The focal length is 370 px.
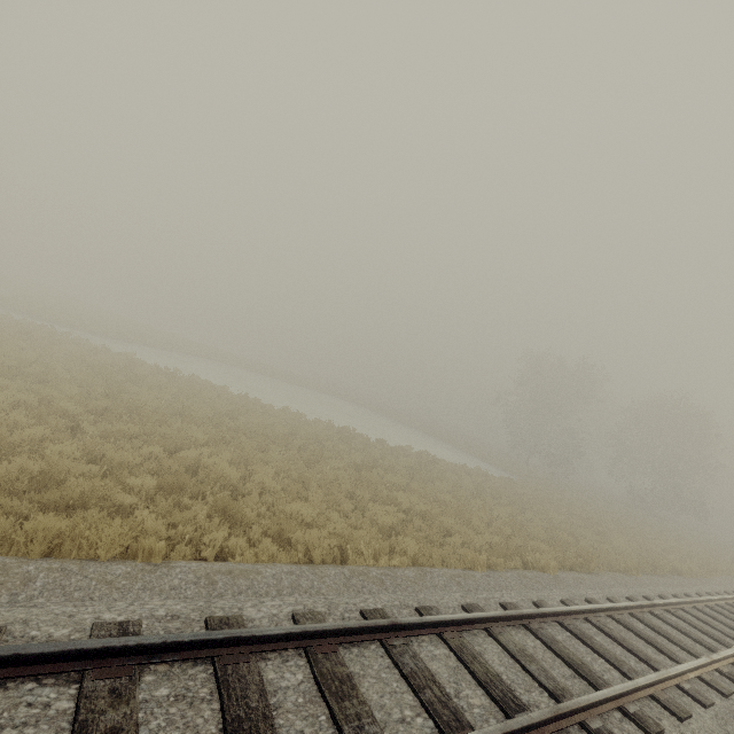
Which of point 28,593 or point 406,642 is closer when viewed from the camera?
point 28,593

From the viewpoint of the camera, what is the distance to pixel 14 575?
4086 mm

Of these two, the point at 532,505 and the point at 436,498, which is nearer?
the point at 436,498

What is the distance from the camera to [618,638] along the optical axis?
7188 mm

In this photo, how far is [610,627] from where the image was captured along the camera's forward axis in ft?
24.7

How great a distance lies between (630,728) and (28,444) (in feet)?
36.6

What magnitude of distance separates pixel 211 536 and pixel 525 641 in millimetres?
5588

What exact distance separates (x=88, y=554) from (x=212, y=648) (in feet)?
8.38

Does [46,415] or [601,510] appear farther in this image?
[601,510]

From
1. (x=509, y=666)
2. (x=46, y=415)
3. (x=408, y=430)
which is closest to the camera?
(x=509, y=666)

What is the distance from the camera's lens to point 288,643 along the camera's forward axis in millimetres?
4160

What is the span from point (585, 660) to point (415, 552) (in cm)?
352

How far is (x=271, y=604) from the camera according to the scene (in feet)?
15.9

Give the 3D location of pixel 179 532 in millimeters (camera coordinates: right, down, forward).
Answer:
(-3313, 2928, 6484)

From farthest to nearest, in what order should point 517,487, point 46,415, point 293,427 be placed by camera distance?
1. point 517,487
2. point 293,427
3. point 46,415

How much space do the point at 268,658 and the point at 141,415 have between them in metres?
9.74

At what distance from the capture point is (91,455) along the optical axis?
8.18 metres

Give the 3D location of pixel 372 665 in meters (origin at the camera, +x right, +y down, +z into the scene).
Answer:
(0.06, 3.57, 4.39)

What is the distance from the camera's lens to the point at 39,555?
15.0 ft

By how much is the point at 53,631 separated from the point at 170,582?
1.44m

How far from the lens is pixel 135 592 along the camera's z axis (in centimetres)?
444

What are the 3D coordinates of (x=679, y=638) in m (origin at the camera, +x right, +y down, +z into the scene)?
(7.12, 6.18, 8.36)

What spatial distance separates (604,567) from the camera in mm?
13086
